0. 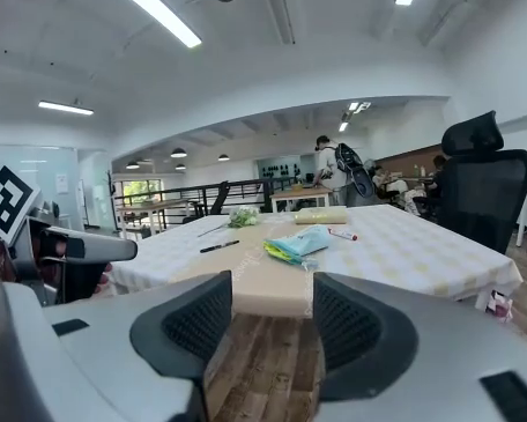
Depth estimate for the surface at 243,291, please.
~341 mm.
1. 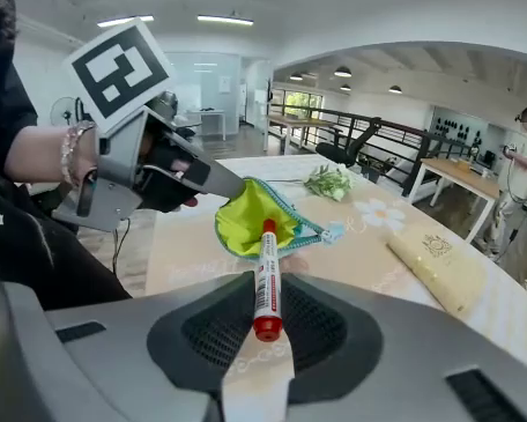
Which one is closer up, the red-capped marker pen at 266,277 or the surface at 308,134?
The red-capped marker pen at 266,277.
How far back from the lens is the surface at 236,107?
~4695 mm.
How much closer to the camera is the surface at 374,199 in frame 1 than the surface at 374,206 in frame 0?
372 mm.
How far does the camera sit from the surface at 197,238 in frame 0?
~728 mm.
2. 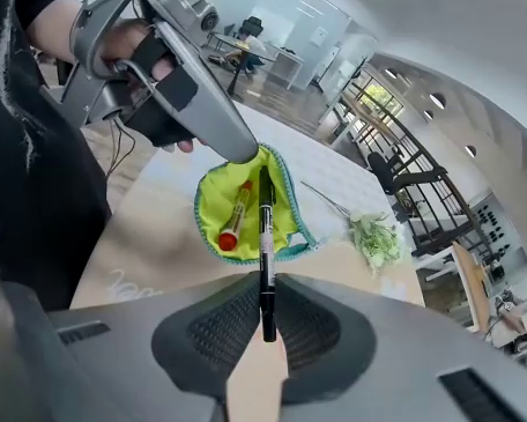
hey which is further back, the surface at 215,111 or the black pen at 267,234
The black pen at 267,234.
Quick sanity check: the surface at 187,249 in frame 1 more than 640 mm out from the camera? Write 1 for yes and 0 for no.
0
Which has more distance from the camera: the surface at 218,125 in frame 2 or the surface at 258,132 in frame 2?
The surface at 258,132 in frame 2.
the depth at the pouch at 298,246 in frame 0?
~427 mm.
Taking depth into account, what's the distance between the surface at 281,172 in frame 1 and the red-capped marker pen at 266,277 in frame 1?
~608 mm.
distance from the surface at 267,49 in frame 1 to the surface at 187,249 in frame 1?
~6034 mm.
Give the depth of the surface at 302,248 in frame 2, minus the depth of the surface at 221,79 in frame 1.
-3934 mm.
